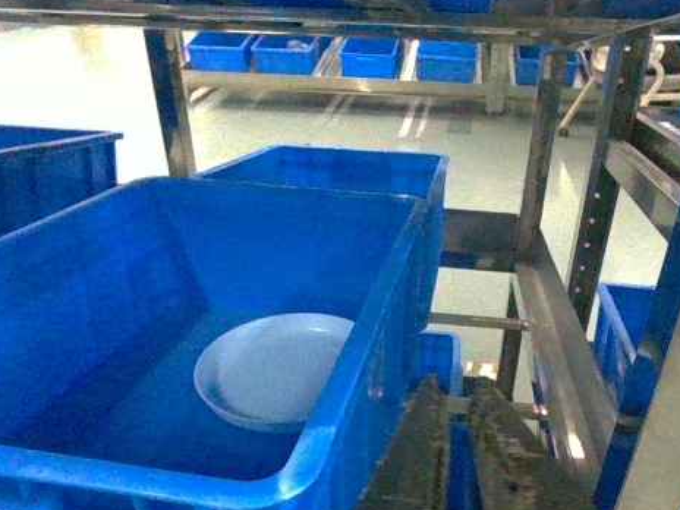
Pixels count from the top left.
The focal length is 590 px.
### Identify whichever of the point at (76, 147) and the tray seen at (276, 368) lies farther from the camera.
the point at (76, 147)

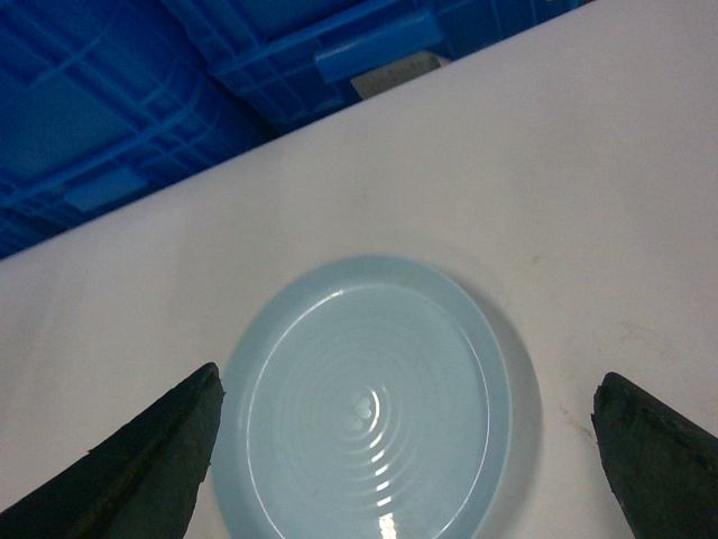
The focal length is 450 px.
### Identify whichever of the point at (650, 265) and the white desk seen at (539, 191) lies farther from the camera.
the white desk seen at (539, 191)

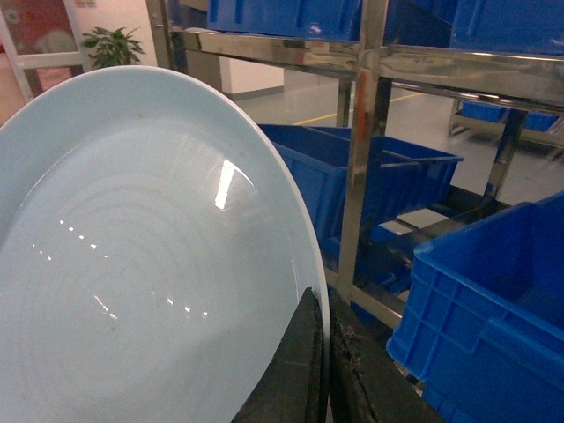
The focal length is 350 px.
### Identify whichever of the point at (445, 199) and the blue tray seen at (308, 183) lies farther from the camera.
the point at (445, 199)

